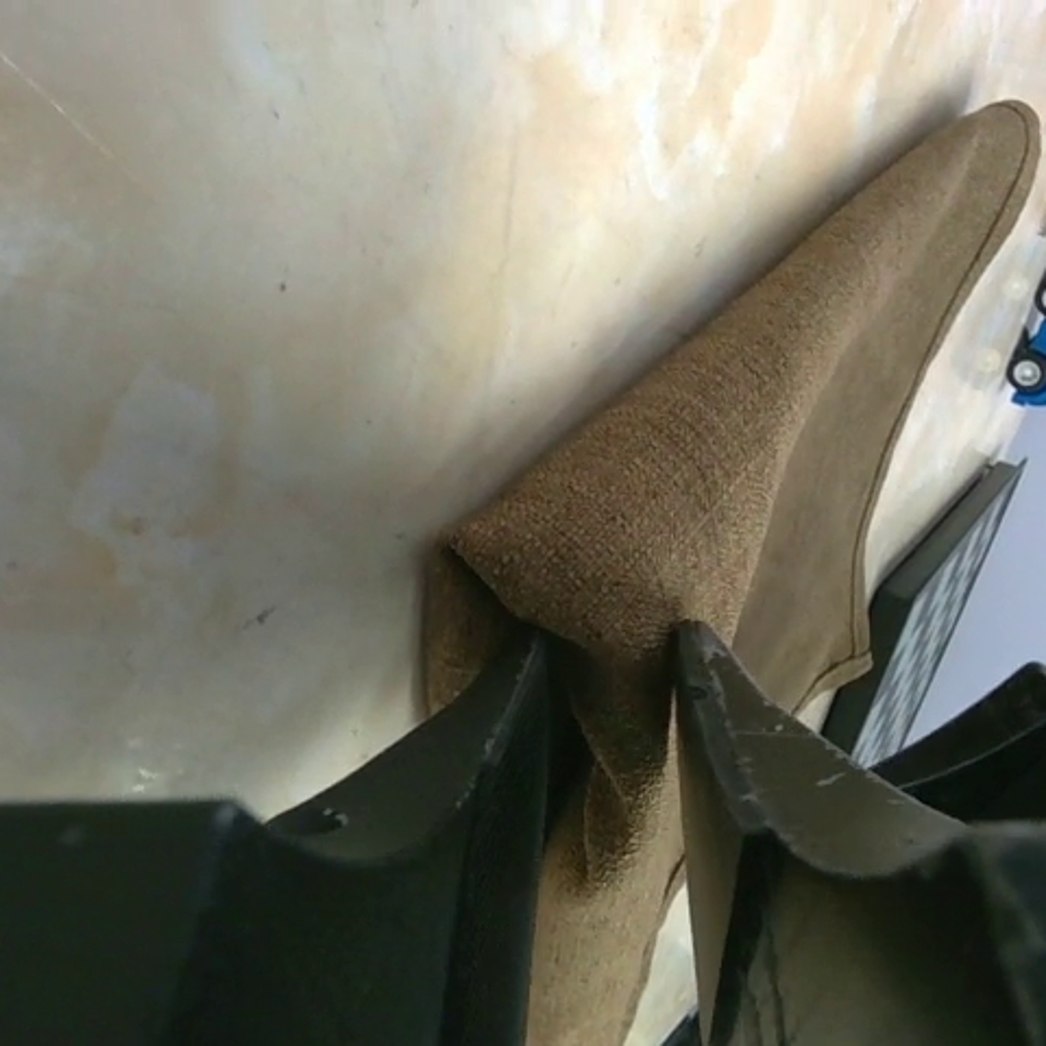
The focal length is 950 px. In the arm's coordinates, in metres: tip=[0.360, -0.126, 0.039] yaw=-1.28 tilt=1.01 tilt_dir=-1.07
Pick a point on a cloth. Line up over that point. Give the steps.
Cloth: pixel (685, 517)
Spot straight below the gripper: (615, 645)
Gap right in the picture ≈ 0.018 m
Gap up in the picture ≈ 0.014 m
Picture right, in the arm's axes = (cos(yaw), sin(yaw)) = (cos(-1.28), sin(-1.28)) = (0.287, -0.958)
Picture up, in the arm's axes = (-sin(yaw), cos(yaw)) = (0.958, 0.287)
Move = gap right · picture right + gap up · picture up = 0.018 · (0.287, -0.958) + 0.014 · (0.958, 0.287) = (0.019, -0.013) m
Target = tip + move = (0.360, -0.126) + (0.019, -0.013) = (0.379, -0.139) m
Length of the move = √(0.019² + (-0.013)²) = 0.023 m
Lined up before the move (within 0.02 m)? 0.023 ≥ 0.02, so no
